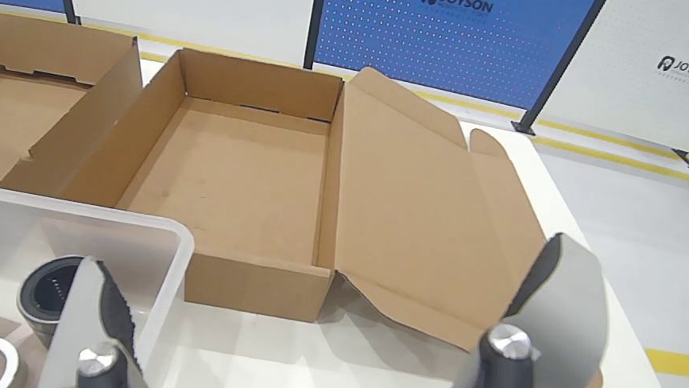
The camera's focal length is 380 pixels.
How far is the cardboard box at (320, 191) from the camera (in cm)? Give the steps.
Actual size ≈ 52.9 cm
Edges: (38, 143), (541, 229)
Size in the image = √((541 − 38)² + (229 − 143)²) = 510 px
Depth = focal length × actual size ÷ size in the image = 380 × 52.9 ÷ 510 = 39.4 cm
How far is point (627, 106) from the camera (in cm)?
226.7
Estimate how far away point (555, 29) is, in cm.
202.7
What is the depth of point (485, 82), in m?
2.304
